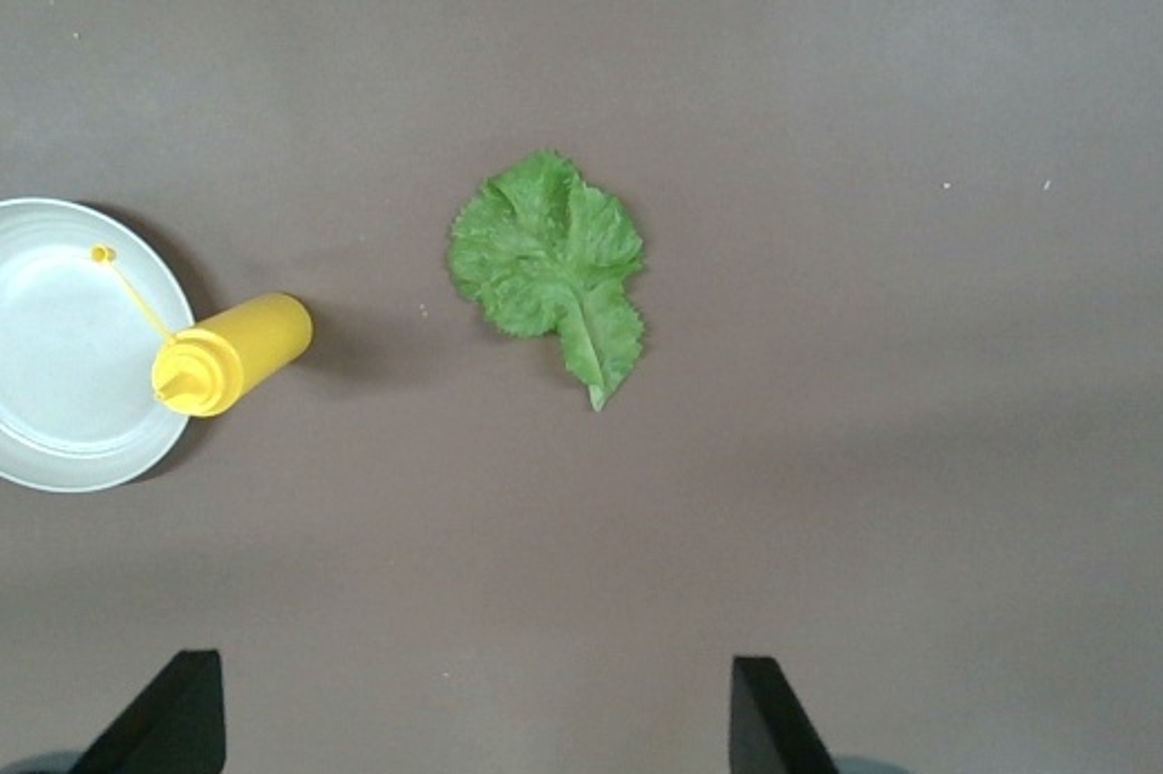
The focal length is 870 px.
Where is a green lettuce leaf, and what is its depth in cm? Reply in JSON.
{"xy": [544, 251], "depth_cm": 55.9}
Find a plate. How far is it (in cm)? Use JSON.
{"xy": [27, 341], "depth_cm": 59.0}
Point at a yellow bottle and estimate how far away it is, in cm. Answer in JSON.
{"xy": [211, 363], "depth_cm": 44.1}
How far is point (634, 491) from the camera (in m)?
0.609
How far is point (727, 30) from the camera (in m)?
0.543
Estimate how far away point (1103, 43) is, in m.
0.540
